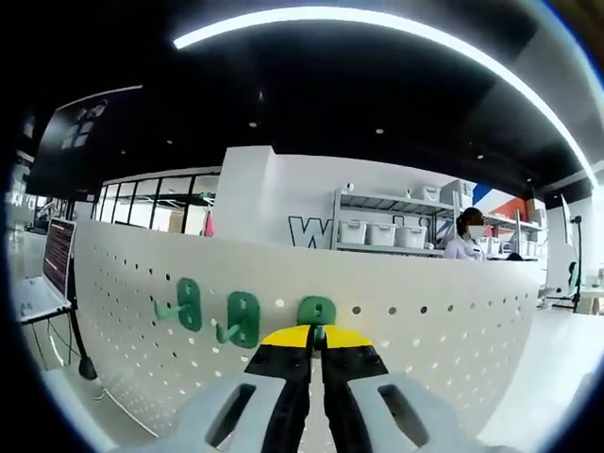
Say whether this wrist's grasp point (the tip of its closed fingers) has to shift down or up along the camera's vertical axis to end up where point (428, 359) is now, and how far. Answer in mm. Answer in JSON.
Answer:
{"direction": "down", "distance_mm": 47}

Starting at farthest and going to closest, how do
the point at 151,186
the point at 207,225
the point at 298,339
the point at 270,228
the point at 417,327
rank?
the point at 151,186
the point at 270,228
the point at 207,225
the point at 417,327
the point at 298,339

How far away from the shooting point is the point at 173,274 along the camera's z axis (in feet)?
0.44

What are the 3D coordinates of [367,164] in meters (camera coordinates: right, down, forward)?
(0.795, -0.992, 2.760)

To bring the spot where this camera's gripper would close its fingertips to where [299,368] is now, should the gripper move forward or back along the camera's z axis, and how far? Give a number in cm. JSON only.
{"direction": "back", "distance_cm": 6.5}

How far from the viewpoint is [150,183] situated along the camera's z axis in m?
3.56

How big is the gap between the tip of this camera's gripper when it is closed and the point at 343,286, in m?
0.02

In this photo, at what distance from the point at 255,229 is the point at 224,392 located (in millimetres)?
2573

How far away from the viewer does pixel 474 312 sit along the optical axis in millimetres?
119

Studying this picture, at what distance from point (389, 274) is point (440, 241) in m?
2.88

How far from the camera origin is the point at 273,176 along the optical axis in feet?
9.13

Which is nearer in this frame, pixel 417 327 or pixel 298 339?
pixel 298 339

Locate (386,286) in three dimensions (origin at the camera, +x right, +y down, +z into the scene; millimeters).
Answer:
(50, 37, 127)

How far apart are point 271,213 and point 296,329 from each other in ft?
8.89

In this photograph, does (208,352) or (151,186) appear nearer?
(208,352)

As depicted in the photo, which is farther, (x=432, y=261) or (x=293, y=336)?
(x=432, y=261)

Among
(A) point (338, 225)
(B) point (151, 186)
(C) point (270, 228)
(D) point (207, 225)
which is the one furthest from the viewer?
(B) point (151, 186)

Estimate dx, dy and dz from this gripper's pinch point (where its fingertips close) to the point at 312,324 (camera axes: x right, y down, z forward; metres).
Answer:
(-0.012, 0.005, -0.006)

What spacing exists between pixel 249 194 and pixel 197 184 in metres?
1.76

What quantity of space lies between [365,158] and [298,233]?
4.901ft

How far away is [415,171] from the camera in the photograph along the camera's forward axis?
2.71 metres

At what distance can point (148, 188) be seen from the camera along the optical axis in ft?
11.66

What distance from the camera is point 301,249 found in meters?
0.13

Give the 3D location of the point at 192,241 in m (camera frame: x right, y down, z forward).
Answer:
(-0.095, 0.007, 0.136)

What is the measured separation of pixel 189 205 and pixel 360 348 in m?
4.17

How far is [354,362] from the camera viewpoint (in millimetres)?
67

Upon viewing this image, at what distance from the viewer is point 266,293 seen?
0.13m
